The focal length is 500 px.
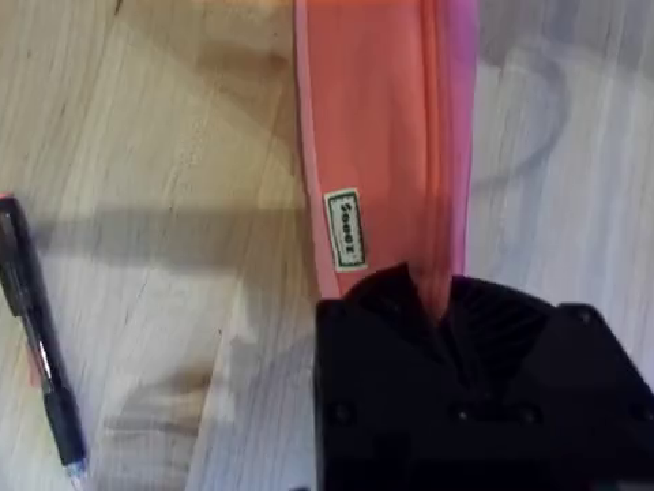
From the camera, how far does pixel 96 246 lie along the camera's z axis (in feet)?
0.790

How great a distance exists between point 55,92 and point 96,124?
2.5 centimetres

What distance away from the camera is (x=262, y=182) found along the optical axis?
260 millimetres

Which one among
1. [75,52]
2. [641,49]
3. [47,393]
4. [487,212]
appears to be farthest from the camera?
[641,49]

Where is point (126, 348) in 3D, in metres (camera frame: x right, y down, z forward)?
(-0.099, 0.051, 0.240)

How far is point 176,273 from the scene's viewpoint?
248mm

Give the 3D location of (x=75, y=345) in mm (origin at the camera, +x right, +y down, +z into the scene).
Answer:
(-122, 49, 235)

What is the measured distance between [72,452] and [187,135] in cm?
16.1

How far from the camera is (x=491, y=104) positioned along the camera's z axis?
0.291 m

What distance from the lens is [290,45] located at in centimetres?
26.9

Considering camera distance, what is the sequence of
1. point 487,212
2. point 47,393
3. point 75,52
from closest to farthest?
point 47,393
point 75,52
point 487,212

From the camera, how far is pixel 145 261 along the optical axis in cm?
24.5

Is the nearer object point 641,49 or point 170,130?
point 170,130

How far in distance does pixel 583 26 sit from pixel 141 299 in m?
0.301

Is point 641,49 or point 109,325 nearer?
point 109,325

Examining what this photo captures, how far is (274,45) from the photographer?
26.7cm

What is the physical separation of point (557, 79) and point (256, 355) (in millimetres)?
237

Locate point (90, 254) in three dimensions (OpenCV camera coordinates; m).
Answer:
(-0.116, 0.004, 0.240)

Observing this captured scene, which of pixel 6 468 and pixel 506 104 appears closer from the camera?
pixel 6 468

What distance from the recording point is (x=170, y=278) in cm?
24.7

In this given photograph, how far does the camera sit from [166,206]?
0.249 metres

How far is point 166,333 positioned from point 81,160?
3.78 inches

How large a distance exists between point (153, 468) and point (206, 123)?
175 mm
